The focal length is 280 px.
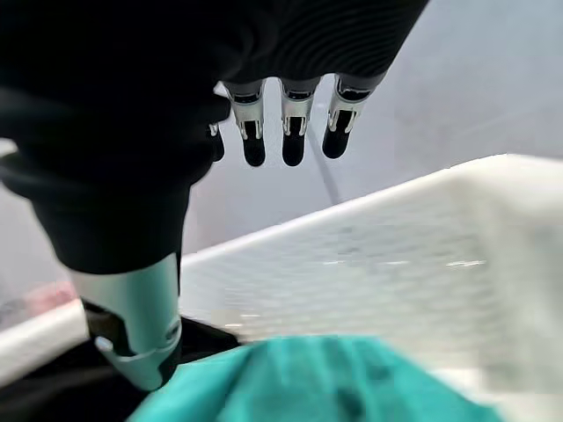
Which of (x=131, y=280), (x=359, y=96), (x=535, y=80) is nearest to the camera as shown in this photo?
(x=131, y=280)

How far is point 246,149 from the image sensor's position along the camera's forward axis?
7.01 inches

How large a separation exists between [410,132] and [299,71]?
0.475 meters

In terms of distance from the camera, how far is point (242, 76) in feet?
0.316

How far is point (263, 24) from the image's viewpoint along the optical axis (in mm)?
62

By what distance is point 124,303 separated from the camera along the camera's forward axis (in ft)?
0.218

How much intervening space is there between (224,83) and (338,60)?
1.91 inches

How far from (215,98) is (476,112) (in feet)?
1.622

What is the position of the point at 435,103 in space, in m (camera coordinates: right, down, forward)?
(0.270, -0.194, 0.449)

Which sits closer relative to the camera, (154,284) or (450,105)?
(154,284)

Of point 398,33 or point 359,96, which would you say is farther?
point 359,96

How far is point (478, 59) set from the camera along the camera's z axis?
0.394 metres

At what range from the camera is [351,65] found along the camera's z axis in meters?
0.092

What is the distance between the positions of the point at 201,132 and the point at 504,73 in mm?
495

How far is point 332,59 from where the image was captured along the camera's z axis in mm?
87

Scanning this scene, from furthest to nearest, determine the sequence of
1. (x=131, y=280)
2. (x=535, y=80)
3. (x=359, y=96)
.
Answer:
(x=535, y=80)
(x=359, y=96)
(x=131, y=280)

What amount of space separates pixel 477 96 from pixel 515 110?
0.176 ft

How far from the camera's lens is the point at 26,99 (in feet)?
0.146

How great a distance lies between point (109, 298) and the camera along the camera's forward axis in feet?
0.215

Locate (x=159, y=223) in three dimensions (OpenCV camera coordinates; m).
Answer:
(-0.025, 0.000, 0.065)

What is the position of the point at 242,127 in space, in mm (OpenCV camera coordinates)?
(-15, -57, 164)

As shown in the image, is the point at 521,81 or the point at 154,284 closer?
the point at 154,284

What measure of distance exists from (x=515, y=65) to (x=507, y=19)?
0.059 meters
